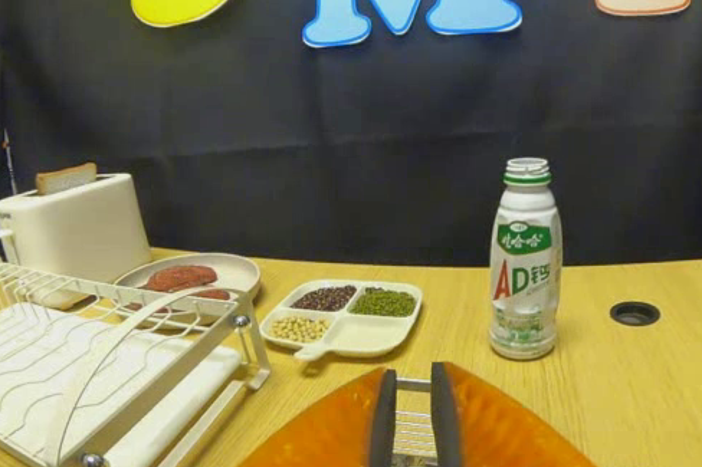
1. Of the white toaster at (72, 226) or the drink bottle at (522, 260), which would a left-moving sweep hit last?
the white toaster
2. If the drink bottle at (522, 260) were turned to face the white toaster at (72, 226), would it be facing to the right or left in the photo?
left
